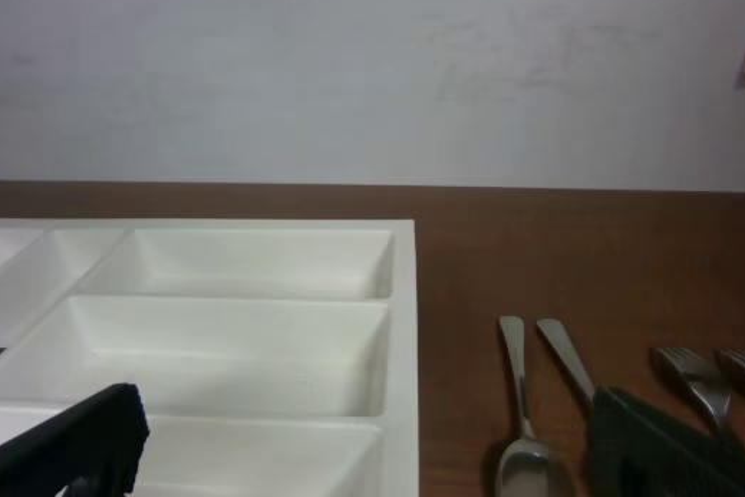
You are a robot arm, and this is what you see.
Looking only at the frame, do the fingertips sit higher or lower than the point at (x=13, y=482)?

In the frame, the fingertips appear higher than the point at (x=13, y=482).

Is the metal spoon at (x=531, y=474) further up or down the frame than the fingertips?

The metal spoon at (x=531, y=474) is further down in the frame.

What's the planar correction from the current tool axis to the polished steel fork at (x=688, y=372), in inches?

You'd move 8.6 inches to the right and 5.5 inches down.

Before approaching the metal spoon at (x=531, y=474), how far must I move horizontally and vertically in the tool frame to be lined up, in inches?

The in-plane displacement from the gripper axis to the metal spoon at (x=531, y=474) amounts to 3.7 inches to the right and 6.2 inches down.

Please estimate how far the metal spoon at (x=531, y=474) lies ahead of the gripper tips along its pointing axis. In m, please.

Close to 0.109 meters.

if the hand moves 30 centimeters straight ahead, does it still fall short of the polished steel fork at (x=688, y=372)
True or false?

false

